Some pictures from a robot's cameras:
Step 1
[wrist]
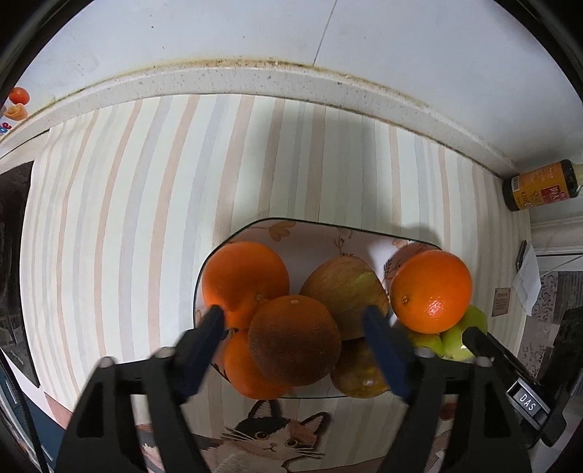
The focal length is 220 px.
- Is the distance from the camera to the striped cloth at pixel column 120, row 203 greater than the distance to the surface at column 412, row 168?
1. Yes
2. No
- 2. No
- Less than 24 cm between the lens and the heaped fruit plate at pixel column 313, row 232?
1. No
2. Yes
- 2. Yes
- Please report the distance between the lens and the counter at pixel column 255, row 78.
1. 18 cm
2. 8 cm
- 1. 18 cm
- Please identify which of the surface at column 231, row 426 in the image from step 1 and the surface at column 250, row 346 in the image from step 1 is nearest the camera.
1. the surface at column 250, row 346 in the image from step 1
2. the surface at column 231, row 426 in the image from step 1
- 1. the surface at column 250, row 346 in the image from step 1
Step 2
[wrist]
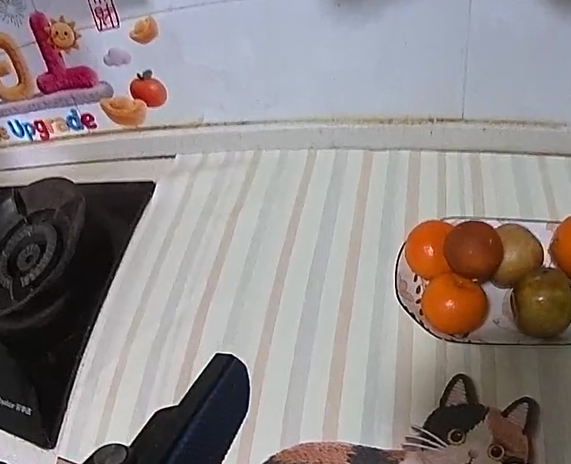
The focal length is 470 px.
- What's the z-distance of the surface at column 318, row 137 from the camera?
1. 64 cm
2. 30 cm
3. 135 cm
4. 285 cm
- 1. 64 cm
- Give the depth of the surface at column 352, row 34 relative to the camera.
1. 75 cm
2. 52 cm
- 2. 52 cm
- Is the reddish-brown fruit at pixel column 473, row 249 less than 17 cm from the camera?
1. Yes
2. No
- 2. No
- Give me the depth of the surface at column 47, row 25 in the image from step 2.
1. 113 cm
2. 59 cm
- 2. 59 cm
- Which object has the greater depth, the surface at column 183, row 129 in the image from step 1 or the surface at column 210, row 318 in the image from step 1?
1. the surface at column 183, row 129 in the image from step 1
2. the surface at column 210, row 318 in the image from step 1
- 1. the surface at column 183, row 129 in the image from step 1
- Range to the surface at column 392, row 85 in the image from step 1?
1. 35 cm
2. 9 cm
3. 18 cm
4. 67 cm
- 3. 18 cm
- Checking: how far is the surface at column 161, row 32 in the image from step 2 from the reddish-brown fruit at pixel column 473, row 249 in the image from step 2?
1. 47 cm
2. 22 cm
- 1. 47 cm
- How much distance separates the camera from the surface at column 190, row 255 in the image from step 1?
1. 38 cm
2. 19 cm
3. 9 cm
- 2. 19 cm
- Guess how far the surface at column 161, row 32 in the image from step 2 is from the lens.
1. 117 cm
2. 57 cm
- 2. 57 cm
